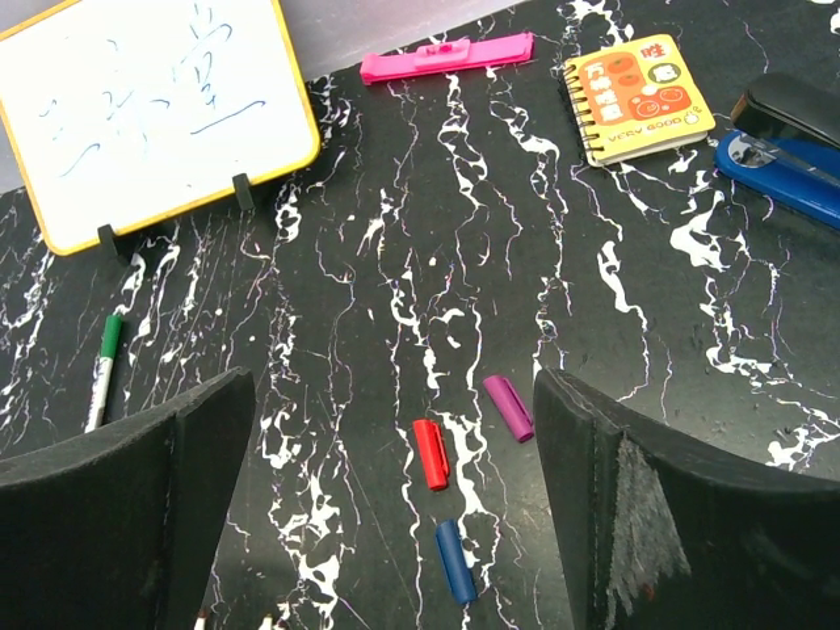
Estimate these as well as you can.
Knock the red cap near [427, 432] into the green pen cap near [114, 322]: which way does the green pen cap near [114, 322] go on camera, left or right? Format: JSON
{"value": "left"}
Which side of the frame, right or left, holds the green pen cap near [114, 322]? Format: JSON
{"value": "left"}
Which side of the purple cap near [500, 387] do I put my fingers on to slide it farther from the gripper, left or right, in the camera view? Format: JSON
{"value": "left"}
